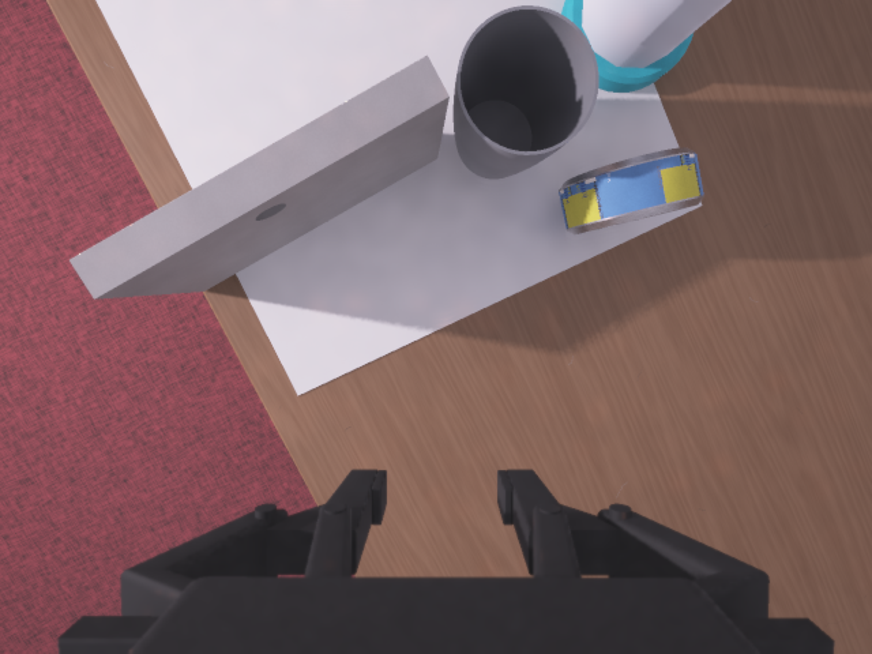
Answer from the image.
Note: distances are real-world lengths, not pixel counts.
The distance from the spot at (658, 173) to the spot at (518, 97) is 12 cm.
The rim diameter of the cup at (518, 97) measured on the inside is 7 cm.
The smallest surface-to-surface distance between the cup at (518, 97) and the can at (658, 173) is 2 cm.
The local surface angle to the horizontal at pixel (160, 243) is 0°.
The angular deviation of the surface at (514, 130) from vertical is 90°.
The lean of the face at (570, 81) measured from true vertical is 3°.
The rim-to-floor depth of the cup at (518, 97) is 11 cm.
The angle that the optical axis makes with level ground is 84°.
